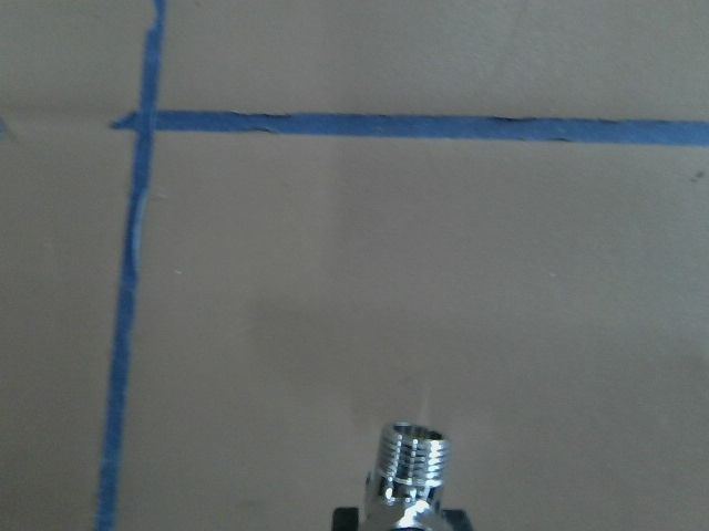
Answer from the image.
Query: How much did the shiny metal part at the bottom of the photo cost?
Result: The photo can't tell.
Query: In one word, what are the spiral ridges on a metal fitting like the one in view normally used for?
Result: Fastening
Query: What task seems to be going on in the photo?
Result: A gripper seems to be handling a shiny metal part above a surface marked with tape.
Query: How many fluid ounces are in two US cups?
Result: 16 fluid ounces
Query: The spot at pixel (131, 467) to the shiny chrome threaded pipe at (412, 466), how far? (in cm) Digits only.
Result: 14.1
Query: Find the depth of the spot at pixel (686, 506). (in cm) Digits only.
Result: 19.7
